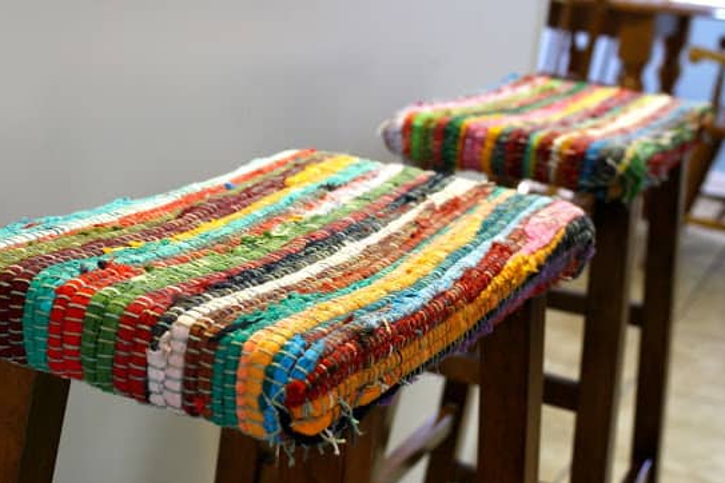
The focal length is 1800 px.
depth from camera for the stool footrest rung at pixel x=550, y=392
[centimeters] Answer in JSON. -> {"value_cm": 267.8}
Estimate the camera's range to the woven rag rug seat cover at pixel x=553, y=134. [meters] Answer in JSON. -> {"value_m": 2.209}
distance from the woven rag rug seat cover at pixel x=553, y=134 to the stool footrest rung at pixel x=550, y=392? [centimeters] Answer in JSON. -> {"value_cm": 58.6}
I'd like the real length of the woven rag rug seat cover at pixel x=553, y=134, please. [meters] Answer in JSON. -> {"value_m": 0.392}
